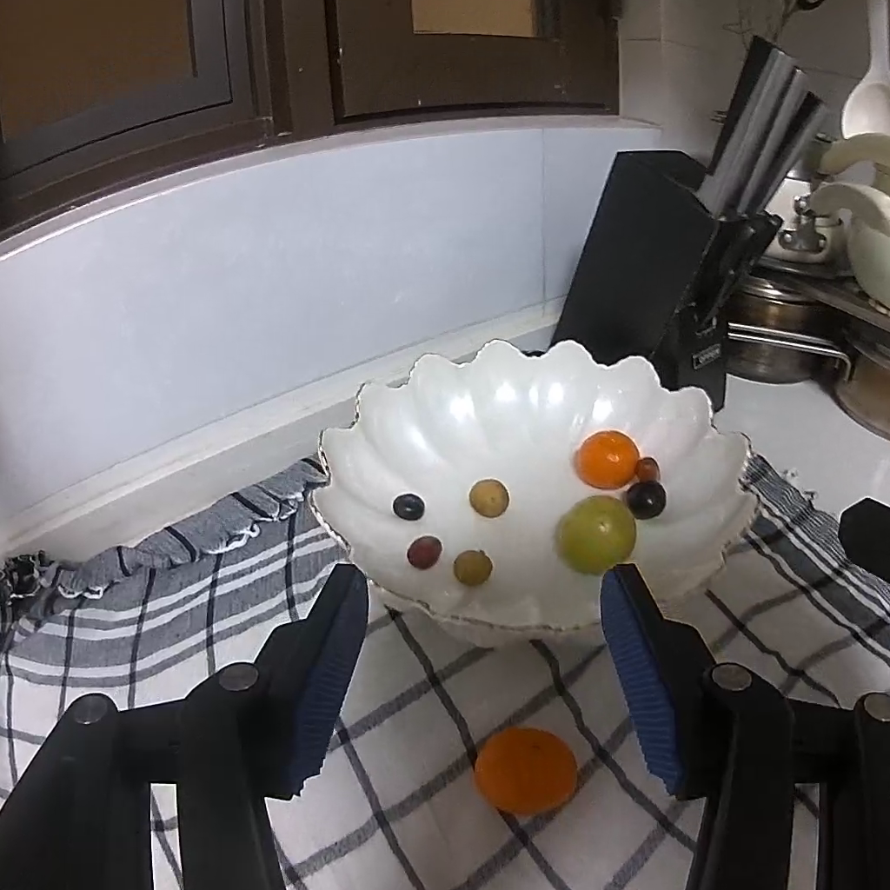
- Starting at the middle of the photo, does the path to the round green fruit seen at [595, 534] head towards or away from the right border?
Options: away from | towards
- towards
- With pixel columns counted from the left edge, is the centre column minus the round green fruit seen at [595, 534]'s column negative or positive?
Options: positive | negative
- negative
